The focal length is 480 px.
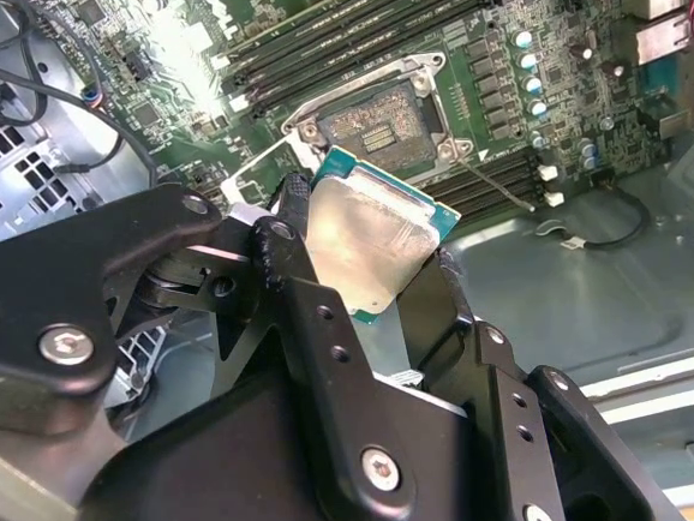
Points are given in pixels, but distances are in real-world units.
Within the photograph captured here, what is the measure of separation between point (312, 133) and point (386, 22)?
72 mm

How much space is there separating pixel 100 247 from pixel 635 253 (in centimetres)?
27.1

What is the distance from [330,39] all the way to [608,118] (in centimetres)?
17.0

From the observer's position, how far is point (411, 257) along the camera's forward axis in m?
0.15

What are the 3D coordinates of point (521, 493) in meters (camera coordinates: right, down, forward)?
(0.026, 0.035, 0.071)

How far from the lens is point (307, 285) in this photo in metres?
0.09

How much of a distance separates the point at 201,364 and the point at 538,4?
0.32 meters

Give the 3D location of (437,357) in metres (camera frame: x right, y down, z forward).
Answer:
(0.024, 0.025, 0.126)

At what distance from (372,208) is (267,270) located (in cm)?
5.2

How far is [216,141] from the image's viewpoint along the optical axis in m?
0.29

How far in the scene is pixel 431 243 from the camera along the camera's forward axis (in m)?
0.15

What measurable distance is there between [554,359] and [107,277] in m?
0.21

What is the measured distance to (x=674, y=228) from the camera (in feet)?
0.85

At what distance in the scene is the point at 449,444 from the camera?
0.272 ft

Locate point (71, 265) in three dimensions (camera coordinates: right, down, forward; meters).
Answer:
(-0.042, 0.001, 0.071)

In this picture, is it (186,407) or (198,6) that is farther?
(186,407)

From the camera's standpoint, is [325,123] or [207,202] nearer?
[207,202]

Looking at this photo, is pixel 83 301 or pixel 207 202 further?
pixel 207 202

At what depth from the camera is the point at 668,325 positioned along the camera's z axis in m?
0.22

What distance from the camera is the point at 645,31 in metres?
0.23

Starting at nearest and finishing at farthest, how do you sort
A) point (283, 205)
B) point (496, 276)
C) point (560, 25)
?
point (283, 205), point (560, 25), point (496, 276)

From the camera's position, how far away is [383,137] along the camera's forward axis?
0.953 feet

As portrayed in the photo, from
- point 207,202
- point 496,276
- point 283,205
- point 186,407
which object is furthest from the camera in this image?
point 186,407
